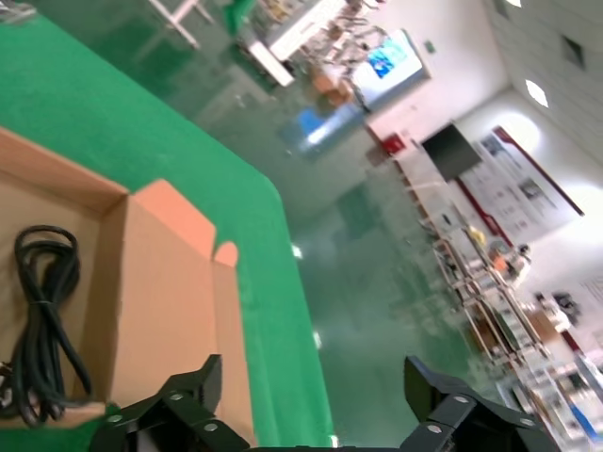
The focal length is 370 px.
Compute the depth of point x=432, y=208 in camera coordinates. Report lengths in m. Answer: 5.44 metres
Which is at a greater distance from the camera, point x=498, y=63 or point x=151, y=18? Answer: Point x=498, y=63
Looking at this photo, would you say point x=338, y=315 is nearer to the camera than point x=227, y=111? Return a boolean. Answer: True
Point x=431, y=353 — depth, in m? Answer: 3.19 metres
Let me know the depth of point x=309, y=29. Report lengths in m. Answer: 3.58 metres
How far is point x=227, y=111 away from point x=432, y=208, in m? Answer: 3.62 metres
